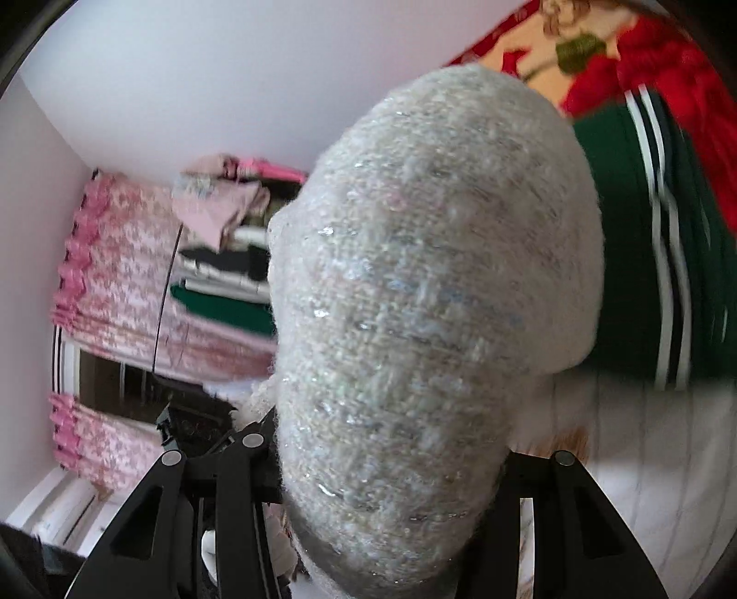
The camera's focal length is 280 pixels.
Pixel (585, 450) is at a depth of 0.199 m.
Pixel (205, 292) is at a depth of 1.489 m.
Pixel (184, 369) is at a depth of 1.699 m.
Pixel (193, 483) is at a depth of 0.061 m.
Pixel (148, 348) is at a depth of 1.586 m.
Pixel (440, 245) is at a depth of 0.057 m.
